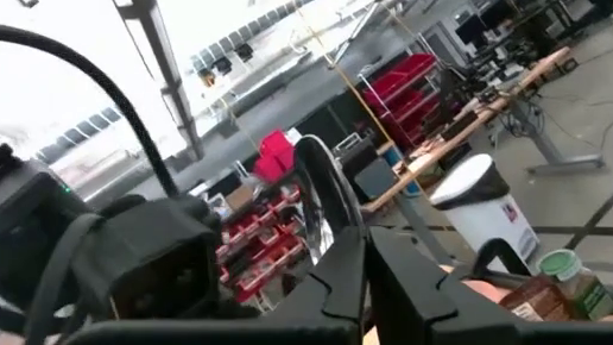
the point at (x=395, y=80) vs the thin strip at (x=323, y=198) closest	The thin strip at (x=323, y=198).
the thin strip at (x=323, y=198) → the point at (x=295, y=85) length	4.9 m.
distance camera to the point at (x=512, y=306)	0.4 m.
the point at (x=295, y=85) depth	4.9 m.
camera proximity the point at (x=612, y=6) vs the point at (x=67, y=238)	The point at (x=67, y=238).
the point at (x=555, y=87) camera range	4.6 m.
